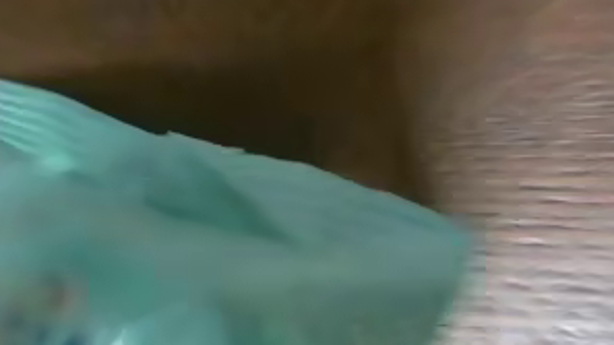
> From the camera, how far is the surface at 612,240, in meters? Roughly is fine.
Looks like 0.11 meters.
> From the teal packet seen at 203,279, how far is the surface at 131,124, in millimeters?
About 28 millimeters.
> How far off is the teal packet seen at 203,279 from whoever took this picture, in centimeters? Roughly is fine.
The teal packet seen at 203,279 sits about 10 centimeters away.
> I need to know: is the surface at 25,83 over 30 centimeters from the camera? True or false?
false
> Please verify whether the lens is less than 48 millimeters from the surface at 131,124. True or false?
false
